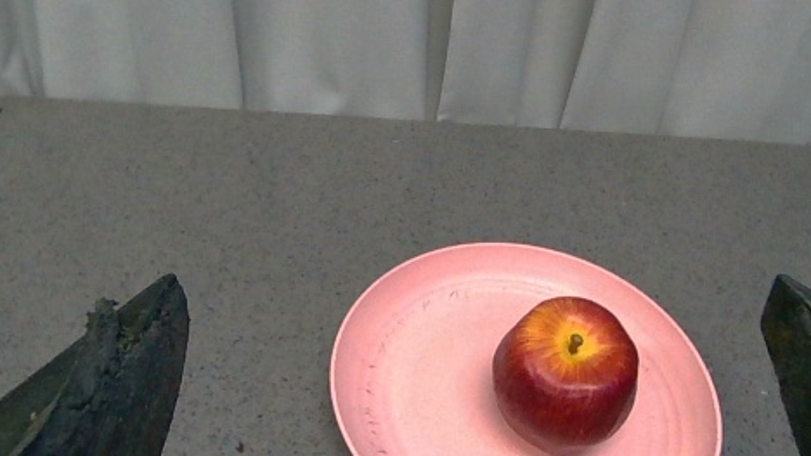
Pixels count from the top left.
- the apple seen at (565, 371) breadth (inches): 3.1
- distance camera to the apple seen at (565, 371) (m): 0.357
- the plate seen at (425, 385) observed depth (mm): 425
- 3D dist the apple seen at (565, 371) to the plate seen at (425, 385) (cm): 10.2
